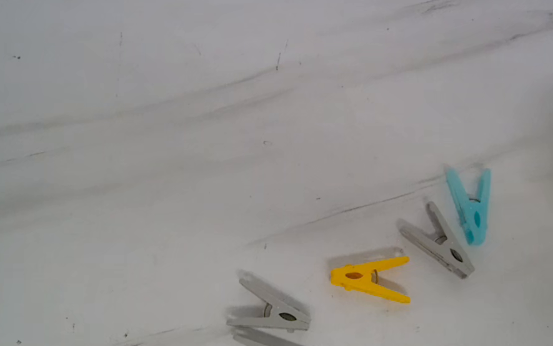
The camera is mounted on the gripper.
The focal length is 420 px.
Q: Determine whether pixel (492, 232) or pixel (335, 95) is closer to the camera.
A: Pixel (492, 232).
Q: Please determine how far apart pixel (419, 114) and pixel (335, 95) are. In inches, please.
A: 2.7 in.
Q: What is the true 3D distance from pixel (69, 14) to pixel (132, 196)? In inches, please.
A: 6.8 in.
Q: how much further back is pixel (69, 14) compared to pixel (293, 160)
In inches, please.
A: 2.2 in.
